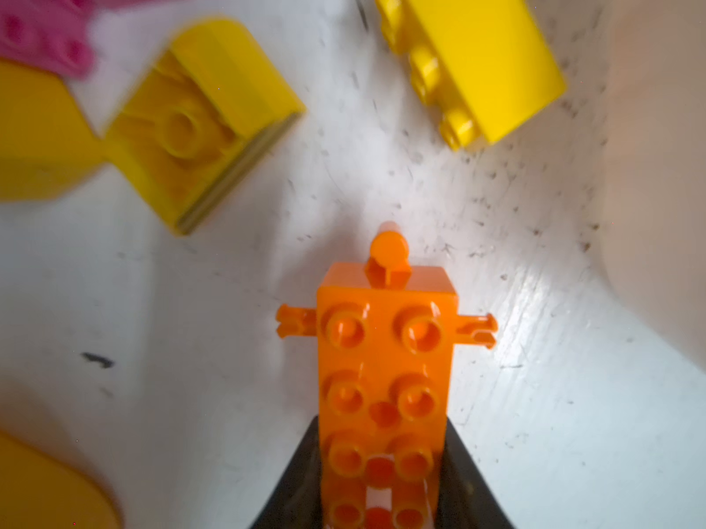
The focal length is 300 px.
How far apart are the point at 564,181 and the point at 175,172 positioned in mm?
125

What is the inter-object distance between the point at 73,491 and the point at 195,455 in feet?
0.213

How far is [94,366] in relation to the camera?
152 mm

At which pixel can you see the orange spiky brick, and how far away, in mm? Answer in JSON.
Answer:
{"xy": [386, 338], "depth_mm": 68}

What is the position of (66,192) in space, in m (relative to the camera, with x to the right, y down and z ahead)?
(-0.113, -0.027, 0.129)

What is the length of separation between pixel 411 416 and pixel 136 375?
0.139 metres

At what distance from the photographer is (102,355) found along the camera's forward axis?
15.0 cm

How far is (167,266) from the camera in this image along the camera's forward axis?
0.130m

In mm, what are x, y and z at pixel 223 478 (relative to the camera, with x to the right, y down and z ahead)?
(-63, 98, 154)

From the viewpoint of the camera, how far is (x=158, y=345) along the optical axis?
14.2 cm

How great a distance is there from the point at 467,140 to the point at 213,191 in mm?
79

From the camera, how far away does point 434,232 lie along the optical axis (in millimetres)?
104

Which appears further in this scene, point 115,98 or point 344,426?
point 115,98

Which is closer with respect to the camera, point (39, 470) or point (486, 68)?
point (486, 68)

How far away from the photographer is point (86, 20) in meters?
0.108

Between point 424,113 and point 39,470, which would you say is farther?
point 39,470

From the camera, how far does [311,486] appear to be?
0.242 ft

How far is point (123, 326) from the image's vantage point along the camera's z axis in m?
0.143
